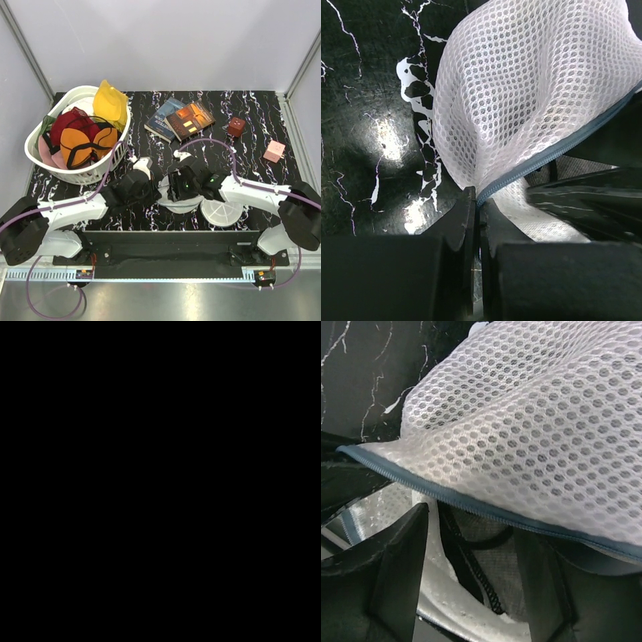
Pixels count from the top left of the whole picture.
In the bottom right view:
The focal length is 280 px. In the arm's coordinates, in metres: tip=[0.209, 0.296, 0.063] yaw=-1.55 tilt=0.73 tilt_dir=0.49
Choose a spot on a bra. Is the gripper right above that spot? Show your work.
Bra: pixel (483, 587)
Going straight down, the gripper lands at: (497, 484)
Gap right in the picture ≈ 0.008 m, ignoring height (the point only appears left of the landing spot because of the viewpoint)
Gap up in the picture ≈ -0.045 m
Picture right, in the arm's axes = (cos(yaw), sin(yaw)) = (cos(-1.55), sin(-1.55)) = (0.021, -1.000)
Picture up, in the arm's axes = (-sin(yaw), cos(yaw)) = (1.000, 0.021)
Move = gap right * picture right + gap up * picture up = 0.008 * (0.021, -1.000) + (-0.045) * (1.000, 0.021) = (-0.045, -0.009) m
New position = tip + move = (0.209, 0.296) + (-0.045, -0.009) = (0.164, 0.287) m
Distance to move = sqrt((-0.045)^2 + (-0.009)^2) = 0.046 m
Lined up (within 0.02 m)? 0.046 >= 0.02, so no
